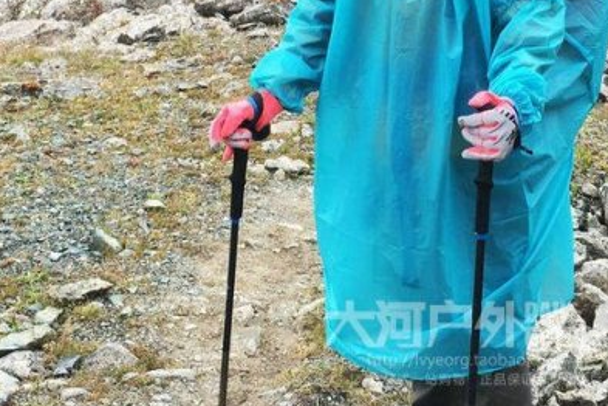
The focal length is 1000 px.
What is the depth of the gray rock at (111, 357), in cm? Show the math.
Edges: (84, 363), (138, 361)
True span ≈ 30.3 cm
Span in pixels = √((138 − 84)² + (363 − 361)²) = 54 px
Depth = focal length × true span / span in pixels = 1000 × 30.3 / 54 = 561.1 cm
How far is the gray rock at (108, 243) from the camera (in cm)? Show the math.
Edges: (90, 232), (121, 251)
True span ≈ 25.4 cm
Span in pixels = √((121 − 90)² + (251 − 232)²) = 36 px
Depth = focal length × true span / span in pixels = 1000 × 25.4 / 36 = 705.6 cm
